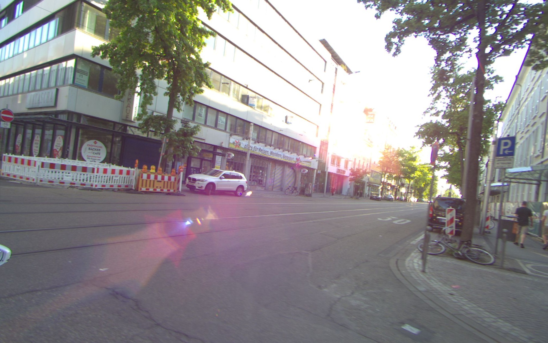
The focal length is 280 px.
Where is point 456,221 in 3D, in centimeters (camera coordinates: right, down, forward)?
(852, 189, 1326)

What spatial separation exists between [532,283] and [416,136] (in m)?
20.2

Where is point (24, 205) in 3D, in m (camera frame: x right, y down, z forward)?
(-6.58, 0.67, 7.39)

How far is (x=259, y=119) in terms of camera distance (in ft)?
97.8

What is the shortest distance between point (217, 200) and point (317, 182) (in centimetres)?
3258

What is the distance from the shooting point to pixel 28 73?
2032 centimetres

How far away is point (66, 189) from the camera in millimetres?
12251

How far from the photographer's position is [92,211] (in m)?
7.89

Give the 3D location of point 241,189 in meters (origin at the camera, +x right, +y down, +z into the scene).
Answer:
(-2.54, 0.75, 21.00)

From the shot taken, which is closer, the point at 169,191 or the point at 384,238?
the point at 384,238

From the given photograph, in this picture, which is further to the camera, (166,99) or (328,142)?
(328,142)

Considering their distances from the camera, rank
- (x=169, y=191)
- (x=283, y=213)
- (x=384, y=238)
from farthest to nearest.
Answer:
(x=169, y=191) > (x=283, y=213) > (x=384, y=238)

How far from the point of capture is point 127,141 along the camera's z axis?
19.1m

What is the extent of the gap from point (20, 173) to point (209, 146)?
14706mm

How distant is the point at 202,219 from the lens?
8.85 m

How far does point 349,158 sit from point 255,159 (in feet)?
93.1

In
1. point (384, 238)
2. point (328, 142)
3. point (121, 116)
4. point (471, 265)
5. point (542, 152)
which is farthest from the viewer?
point (328, 142)

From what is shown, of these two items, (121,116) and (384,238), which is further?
(121,116)

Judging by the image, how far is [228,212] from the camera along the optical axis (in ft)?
36.8

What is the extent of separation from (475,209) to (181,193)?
1484 centimetres

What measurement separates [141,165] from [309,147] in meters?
25.8

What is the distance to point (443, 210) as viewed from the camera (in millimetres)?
13718

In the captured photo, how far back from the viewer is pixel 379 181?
246ft
